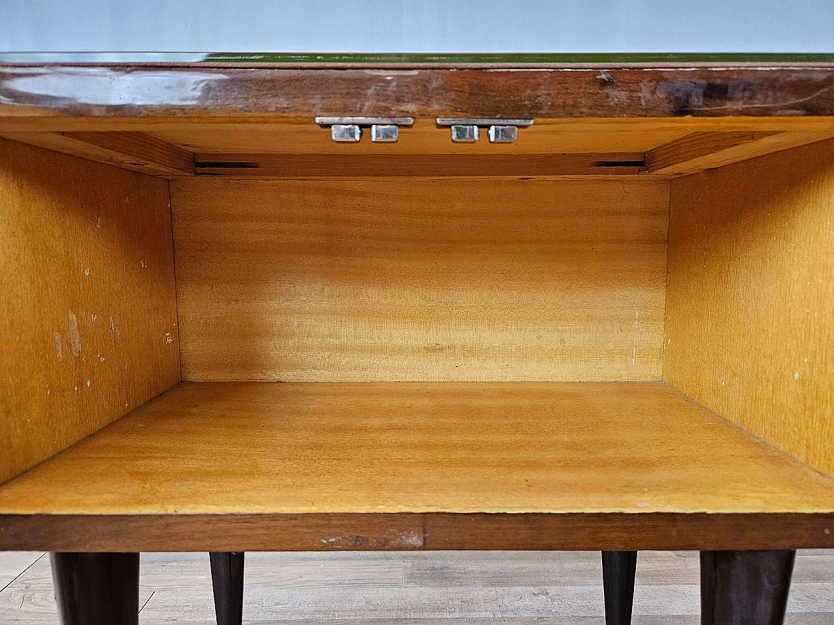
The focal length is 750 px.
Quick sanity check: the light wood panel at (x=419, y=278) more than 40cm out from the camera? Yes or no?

Yes.

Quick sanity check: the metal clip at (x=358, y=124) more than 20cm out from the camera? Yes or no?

Yes.

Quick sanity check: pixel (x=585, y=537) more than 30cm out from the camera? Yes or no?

Yes.

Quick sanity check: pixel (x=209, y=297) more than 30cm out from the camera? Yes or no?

Yes.

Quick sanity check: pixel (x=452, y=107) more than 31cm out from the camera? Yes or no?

Yes.

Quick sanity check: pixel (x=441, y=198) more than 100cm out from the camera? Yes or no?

No.

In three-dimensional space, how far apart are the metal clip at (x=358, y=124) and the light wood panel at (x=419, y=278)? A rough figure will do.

They're about 29cm apart.

